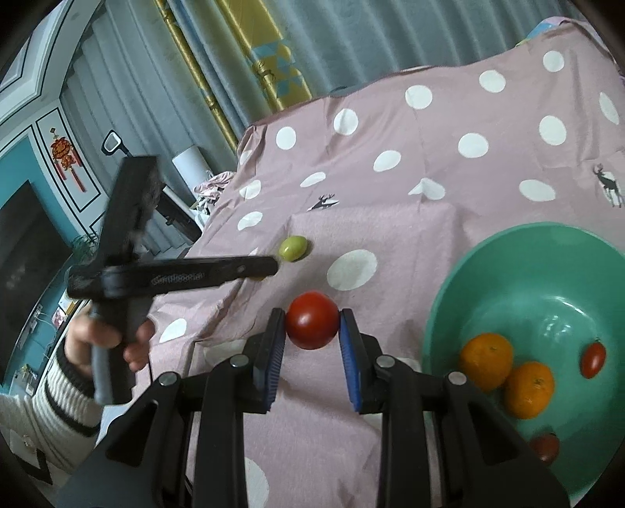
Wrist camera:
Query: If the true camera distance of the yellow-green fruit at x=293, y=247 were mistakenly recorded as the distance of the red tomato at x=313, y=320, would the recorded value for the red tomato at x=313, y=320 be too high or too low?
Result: too high
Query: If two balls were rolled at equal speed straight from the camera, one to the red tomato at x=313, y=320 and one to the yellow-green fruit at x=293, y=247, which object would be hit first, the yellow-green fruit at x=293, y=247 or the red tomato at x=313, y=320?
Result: the red tomato
